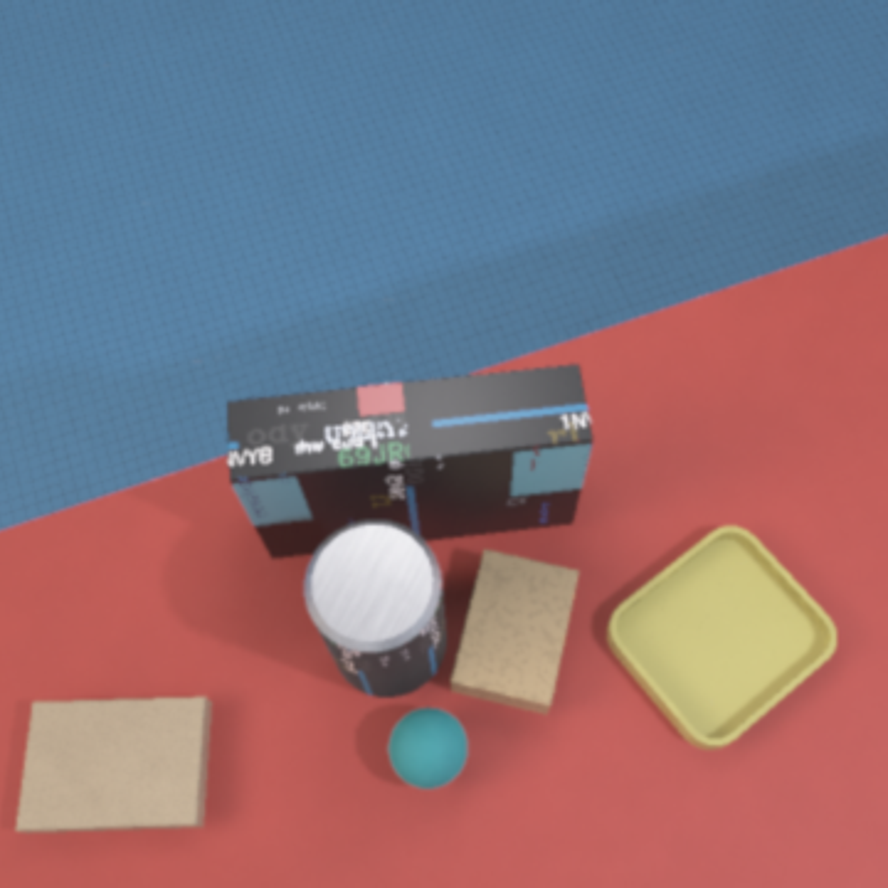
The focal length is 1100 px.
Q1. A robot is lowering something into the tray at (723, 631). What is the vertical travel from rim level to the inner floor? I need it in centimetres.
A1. 1.4 centimetres

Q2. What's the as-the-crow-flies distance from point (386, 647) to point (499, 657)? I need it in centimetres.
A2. 10.7 centimetres

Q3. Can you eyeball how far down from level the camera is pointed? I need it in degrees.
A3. 66 deg

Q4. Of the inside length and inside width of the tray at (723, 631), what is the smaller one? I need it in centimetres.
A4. 8.9 centimetres

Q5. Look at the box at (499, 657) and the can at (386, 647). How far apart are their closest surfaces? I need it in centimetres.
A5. 0.9 centimetres

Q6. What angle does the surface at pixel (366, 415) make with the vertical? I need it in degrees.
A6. 90 deg

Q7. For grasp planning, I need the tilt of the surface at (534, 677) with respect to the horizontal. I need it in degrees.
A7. 0 deg

